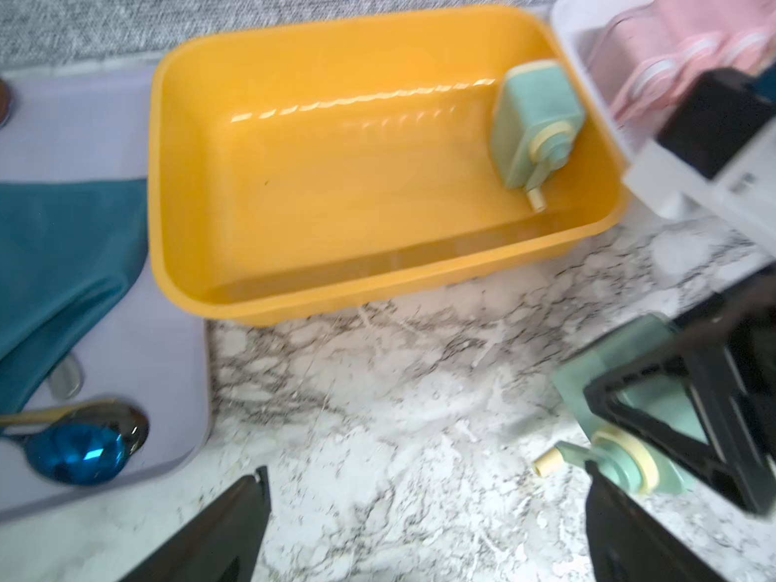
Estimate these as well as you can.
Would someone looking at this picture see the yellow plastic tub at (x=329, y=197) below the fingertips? No.
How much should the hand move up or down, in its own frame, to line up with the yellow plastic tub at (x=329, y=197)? 3.0 cm up.
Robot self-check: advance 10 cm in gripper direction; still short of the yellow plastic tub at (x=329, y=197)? Yes.
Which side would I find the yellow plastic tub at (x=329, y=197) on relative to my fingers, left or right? Left.
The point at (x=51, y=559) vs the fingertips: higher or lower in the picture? Lower.
